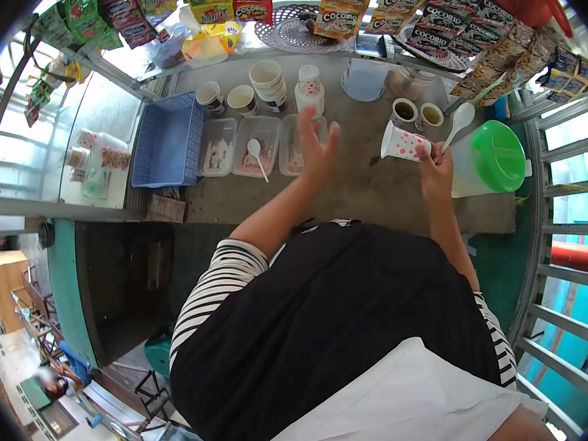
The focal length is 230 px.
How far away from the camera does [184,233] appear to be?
1.54 metres

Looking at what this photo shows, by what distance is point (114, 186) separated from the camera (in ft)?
1.92

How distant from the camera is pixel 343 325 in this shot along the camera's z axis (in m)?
0.18

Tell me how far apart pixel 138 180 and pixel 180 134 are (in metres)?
0.20

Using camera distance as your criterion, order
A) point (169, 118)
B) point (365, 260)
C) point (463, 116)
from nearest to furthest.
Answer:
point (365, 260) → point (463, 116) → point (169, 118)

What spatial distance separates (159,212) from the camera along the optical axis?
1.995 feet

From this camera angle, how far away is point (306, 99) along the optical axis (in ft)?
1.62

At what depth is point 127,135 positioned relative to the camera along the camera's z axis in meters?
0.55

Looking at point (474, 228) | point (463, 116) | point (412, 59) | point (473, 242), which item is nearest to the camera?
point (463, 116)

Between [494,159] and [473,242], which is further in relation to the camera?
[473,242]

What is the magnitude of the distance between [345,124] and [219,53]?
39.1 cm

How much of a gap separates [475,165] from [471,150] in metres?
0.03

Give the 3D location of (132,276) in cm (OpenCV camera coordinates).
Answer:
(-115.3, 38.5, 127.4)

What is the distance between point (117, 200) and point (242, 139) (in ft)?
1.54

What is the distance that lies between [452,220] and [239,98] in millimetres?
571

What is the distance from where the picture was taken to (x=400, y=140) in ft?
1.11

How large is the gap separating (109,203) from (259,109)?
570 mm

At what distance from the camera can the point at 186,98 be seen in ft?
1.84

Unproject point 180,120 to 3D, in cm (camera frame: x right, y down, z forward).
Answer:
(-38.3, -33.5, 63.5)

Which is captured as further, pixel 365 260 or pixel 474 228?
pixel 474 228

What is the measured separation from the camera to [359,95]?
1.848 ft

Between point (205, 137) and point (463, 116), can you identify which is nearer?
point (463, 116)

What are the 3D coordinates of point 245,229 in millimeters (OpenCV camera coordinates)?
(-90, 17, 419)
